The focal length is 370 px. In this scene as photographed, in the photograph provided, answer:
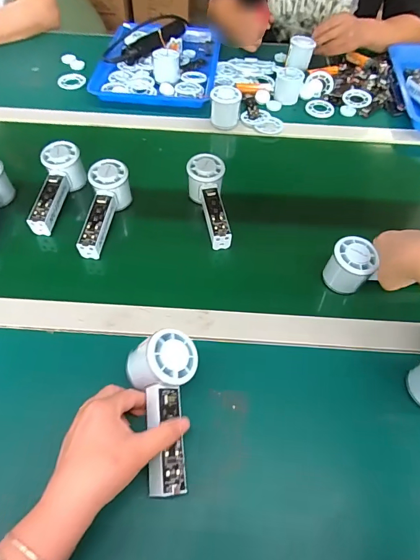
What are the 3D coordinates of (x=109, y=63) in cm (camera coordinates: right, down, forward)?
(-21.6, -46.7, 80.5)

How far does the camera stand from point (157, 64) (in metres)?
0.776

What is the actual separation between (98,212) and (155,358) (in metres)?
0.264

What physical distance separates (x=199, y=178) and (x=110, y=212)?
0.142 metres

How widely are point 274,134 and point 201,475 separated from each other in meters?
0.598

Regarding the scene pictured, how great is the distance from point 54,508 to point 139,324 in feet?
0.708

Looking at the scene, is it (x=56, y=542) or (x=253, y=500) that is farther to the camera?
(x=253, y=500)

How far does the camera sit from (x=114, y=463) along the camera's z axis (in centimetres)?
30.0

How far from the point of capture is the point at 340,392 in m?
0.454

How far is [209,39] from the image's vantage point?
92.4 centimetres

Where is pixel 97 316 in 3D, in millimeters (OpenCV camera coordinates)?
(-141, 46, 469)

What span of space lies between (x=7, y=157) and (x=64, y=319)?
910 millimetres

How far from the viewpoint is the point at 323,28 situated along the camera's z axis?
2.643 ft

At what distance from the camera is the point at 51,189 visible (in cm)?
56.4

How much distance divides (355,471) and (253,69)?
0.802 metres

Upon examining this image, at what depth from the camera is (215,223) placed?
53.4cm

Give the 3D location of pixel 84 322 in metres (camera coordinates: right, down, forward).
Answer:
(-0.157, 0.053, 0.467)

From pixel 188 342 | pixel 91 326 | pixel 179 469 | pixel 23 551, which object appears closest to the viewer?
pixel 23 551

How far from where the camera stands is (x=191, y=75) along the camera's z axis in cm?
81.3

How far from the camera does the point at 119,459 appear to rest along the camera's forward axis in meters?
0.304

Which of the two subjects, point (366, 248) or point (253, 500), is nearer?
point (253, 500)

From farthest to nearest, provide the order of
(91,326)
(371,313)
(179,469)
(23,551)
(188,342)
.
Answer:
(371,313)
(91,326)
(188,342)
(179,469)
(23,551)

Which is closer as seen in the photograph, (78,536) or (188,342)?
(78,536)
